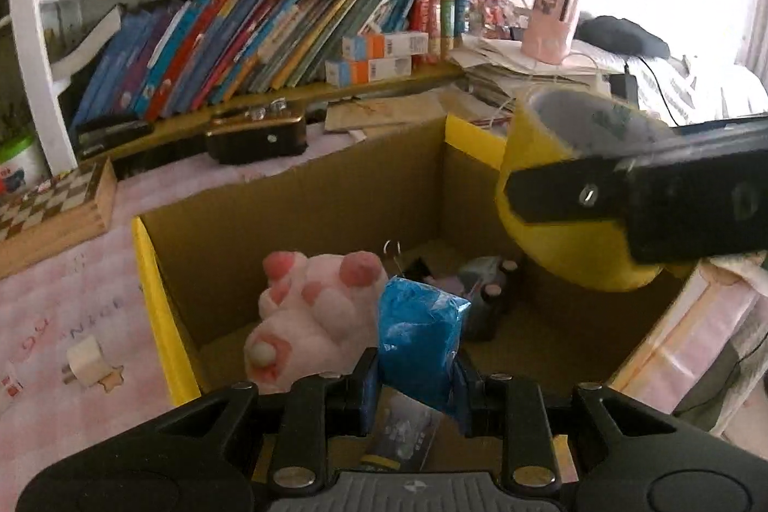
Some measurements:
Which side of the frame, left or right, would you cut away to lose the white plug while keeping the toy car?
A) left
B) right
A
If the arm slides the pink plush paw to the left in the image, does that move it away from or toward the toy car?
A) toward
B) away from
B
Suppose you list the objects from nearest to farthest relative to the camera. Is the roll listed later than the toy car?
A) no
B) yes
A
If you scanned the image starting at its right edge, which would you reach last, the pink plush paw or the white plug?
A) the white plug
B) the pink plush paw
A
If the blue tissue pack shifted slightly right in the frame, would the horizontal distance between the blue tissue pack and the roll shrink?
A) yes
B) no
A
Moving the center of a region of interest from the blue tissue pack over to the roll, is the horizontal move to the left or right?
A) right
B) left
A
